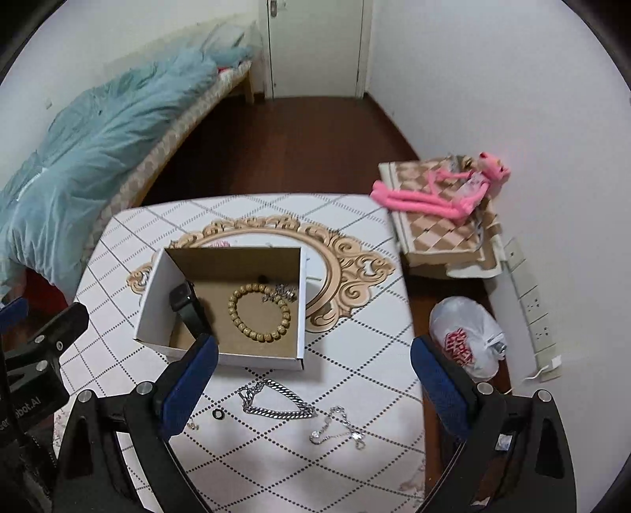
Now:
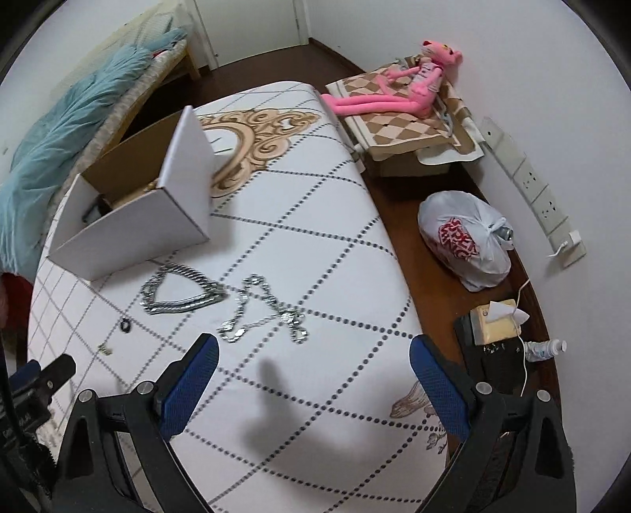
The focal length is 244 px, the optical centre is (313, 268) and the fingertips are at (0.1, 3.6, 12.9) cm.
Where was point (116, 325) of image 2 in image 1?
[205, 409]
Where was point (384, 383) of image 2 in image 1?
[399, 473]
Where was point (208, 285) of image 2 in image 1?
[303, 406]
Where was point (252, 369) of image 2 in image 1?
[327, 460]
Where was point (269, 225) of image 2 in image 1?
[351, 371]
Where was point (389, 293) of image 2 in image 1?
[415, 427]
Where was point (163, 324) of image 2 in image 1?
[260, 423]
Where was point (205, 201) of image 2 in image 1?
[303, 336]
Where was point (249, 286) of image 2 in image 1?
[333, 412]
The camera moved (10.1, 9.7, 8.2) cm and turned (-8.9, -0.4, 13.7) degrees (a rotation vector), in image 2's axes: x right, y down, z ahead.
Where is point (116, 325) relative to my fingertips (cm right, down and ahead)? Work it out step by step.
Same point in image 1: (205, 409)
Lens distortion: too large to triangulate
Estimated depth ≈ 16.9 cm
Right of the camera ≈ -18.7 cm
Down from the camera ≈ 5.4 cm
Offset = (right, down, depth) - fingertips = (-18.7, 5.4, 16.9) - (0.1, 3.6, 12.9) = (-18.8, 1.8, 4.0) cm
Between the fingers? no
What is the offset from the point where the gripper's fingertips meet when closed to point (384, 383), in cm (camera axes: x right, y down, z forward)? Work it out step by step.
Same point in image 1: (399, 473)
Lens distortion: too large to triangulate
Estimated depth ≈ 13.4 cm
Right of the camera ≈ 4.4 cm
Down from the camera ≈ 7.1 cm
Offset = (right, down, depth) - fingertips = (4.4, 7.1, 13.4) - (0.1, 3.6, 12.9) = (4.3, 3.5, 0.5) cm
Between the fingers? no
